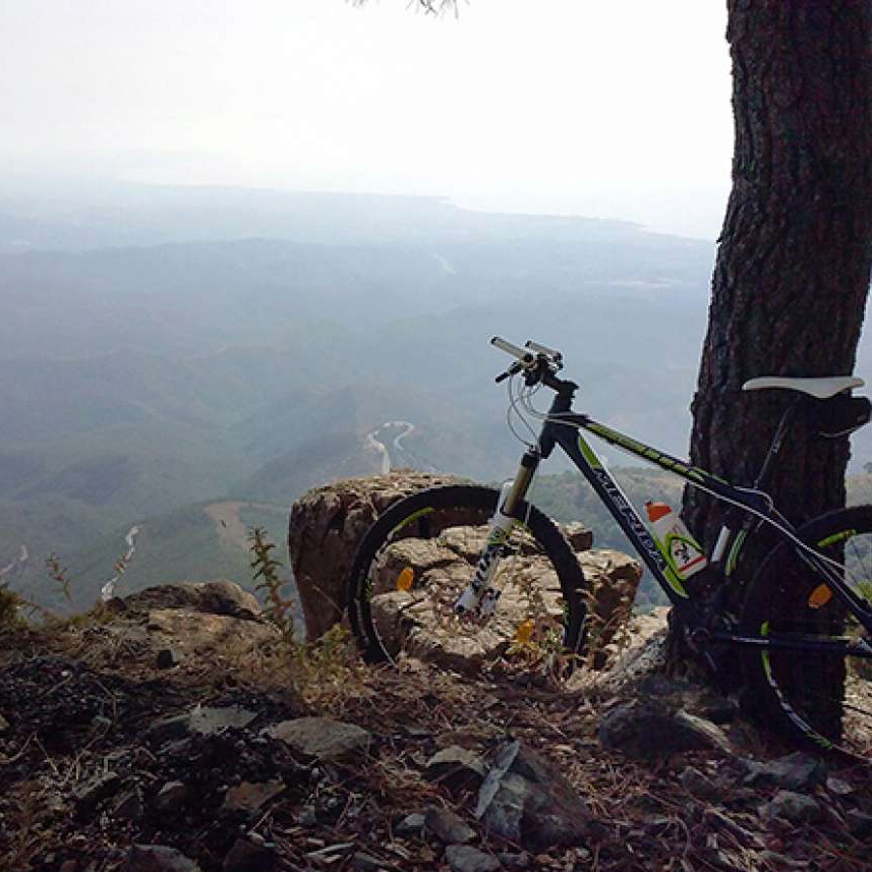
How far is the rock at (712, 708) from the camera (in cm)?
370.7
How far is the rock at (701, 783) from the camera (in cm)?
299.2
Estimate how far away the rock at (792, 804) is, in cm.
283.4
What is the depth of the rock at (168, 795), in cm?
271.9
